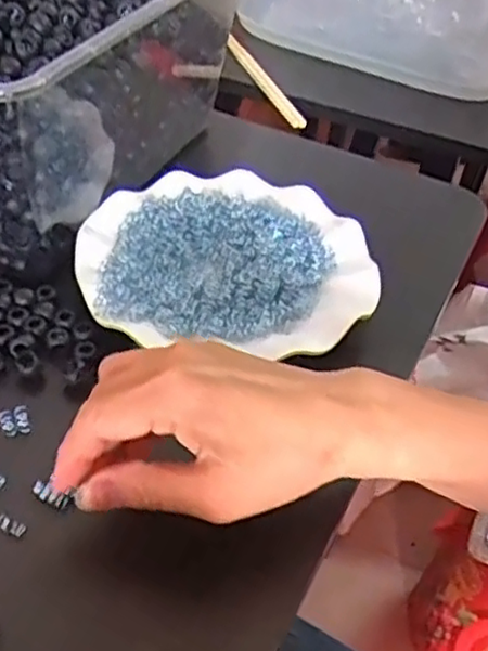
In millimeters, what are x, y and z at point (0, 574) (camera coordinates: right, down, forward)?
(-112, 115, 333)

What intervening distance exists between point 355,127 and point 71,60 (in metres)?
0.35

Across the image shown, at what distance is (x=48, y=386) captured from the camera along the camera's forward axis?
0.42 metres

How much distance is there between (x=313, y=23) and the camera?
0.77 meters

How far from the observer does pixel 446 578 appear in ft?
3.15

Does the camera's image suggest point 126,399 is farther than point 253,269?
No

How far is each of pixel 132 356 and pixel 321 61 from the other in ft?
1.70

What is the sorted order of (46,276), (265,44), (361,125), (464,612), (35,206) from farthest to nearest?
(464,612)
(265,44)
(361,125)
(46,276)
(35,206)

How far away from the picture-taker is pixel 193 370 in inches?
11.79

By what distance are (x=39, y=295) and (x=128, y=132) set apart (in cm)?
13.5

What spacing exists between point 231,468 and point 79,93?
9.81 inches

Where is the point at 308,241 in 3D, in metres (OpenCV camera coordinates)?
(0.042, -0.055, 0.491)

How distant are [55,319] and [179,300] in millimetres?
74

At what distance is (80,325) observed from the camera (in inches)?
17.01

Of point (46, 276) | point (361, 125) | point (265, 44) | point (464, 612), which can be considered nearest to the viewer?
point (46, 276)

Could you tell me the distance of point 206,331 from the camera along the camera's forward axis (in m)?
0.43

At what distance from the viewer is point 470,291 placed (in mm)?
1176

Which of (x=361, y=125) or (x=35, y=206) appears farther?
(x=361, y=125)

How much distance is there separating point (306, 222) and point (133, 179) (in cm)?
13.2

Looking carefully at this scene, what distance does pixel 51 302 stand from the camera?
1.457ft

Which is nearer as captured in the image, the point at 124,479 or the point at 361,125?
the point at 124,479

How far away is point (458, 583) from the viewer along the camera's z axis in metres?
0.94

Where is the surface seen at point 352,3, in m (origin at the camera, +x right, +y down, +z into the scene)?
(0.103, -0.307, 0.723)
